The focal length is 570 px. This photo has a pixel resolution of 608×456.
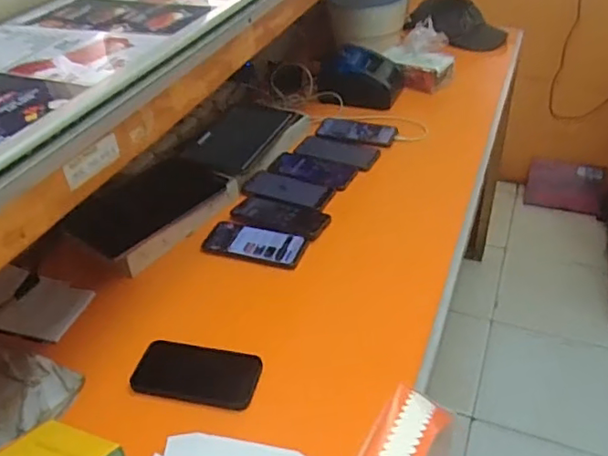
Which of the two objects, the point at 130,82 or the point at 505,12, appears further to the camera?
the point at 505,12

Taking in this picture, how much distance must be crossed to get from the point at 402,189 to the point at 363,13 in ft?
2.731

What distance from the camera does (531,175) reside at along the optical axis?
2517 millimetres

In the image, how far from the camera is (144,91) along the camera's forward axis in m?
0.654

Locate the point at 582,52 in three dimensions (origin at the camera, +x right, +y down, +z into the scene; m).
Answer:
(1.017, -0.641, 2.069)

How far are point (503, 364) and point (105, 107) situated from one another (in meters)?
1.734

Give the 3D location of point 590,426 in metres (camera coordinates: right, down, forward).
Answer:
(0.870, 0.604, 1.724)

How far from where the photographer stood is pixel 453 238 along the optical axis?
934 mm

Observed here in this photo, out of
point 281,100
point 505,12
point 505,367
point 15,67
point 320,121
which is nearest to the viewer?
point 15,67

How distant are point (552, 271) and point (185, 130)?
5.031 ft

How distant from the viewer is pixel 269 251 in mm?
963

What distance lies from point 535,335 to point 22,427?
1.655 m

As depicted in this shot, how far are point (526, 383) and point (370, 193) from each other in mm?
1190

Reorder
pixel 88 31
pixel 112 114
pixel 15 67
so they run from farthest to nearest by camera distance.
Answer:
pixel 88 31 → pixel 15 67 → pixel 112 114

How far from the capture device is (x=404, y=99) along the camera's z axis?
4.511ft

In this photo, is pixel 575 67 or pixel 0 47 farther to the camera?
pixel 575 67

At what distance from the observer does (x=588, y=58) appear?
6.799 ft

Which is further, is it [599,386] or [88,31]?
[599,386]

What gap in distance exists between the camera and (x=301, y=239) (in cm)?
97.4

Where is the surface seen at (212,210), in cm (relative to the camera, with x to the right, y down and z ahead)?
(-17.0, -3.3, 105.2)

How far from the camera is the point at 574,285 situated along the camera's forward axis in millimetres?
2059

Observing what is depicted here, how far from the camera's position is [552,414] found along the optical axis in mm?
1818

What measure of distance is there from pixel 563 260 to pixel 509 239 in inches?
9.67
